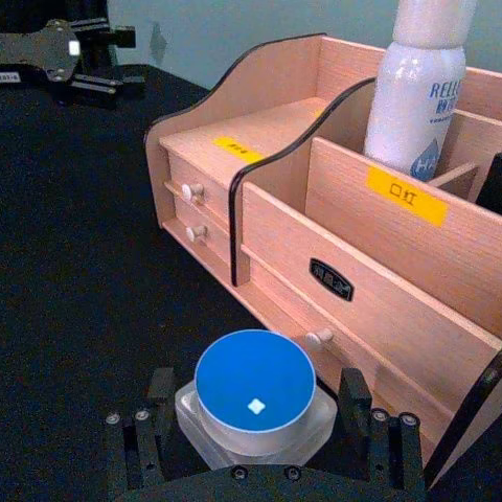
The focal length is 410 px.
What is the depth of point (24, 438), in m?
0.219
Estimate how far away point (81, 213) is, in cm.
39.6
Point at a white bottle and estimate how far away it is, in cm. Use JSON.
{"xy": [423, 68], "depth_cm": 20.6}
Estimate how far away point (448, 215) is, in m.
0.207
